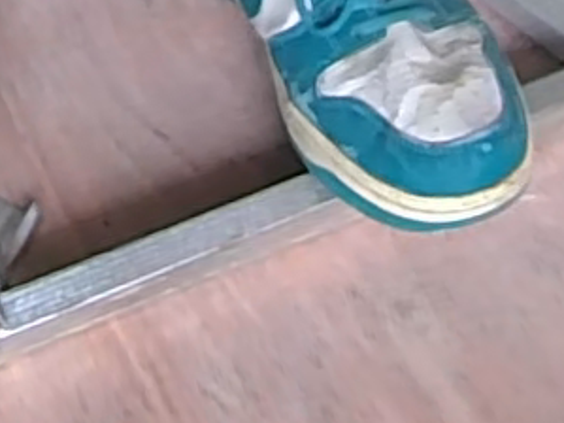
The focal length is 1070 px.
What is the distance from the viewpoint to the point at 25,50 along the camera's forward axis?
562 millimetres

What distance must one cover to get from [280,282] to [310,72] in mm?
106

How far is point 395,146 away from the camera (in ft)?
1.459

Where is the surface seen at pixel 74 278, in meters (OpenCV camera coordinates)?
(-0.089, 0.029, 0.453)

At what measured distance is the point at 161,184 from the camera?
0.536m

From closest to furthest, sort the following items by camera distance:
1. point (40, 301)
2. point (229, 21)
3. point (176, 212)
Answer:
point (40, 301) < point (176, 212) < point (229, 21)

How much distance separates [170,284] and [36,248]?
0.244ft

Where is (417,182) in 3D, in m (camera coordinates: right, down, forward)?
(0.054, -0.012, 0.443)

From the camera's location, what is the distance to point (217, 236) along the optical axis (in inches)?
18.63

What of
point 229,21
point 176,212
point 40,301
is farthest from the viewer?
point 229,21

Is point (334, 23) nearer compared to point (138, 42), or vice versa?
point (334, 23)

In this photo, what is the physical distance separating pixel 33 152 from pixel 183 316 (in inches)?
4.58

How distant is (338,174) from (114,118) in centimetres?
14.2

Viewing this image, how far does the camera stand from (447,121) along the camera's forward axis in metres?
0.444

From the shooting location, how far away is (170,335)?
1.648 feet

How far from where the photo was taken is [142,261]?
1.513 ft

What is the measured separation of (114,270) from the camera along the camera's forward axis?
0.458 meters

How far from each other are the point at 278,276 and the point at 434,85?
127 millimetres

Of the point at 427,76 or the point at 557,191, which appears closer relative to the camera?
the point at 427,76

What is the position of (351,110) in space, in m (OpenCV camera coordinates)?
(0.029, -0.043, 0.462)

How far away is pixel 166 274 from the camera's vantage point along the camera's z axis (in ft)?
1.556

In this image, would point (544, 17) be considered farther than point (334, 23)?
Yes
